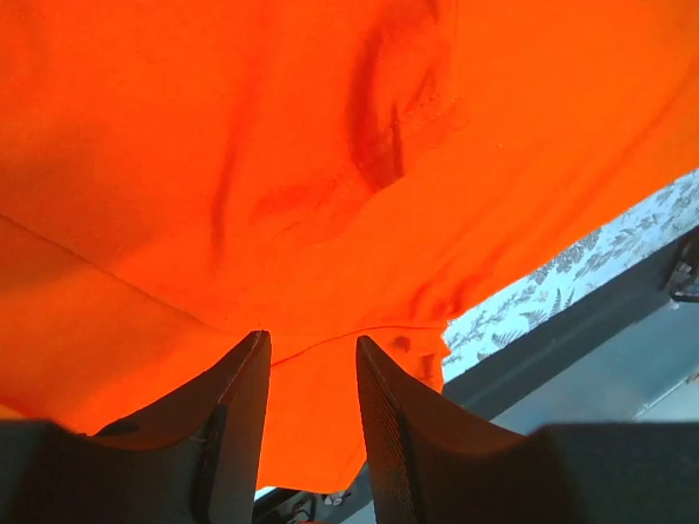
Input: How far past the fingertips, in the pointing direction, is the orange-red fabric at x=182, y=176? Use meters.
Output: 0.055m
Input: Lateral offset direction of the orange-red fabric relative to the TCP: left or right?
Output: Left
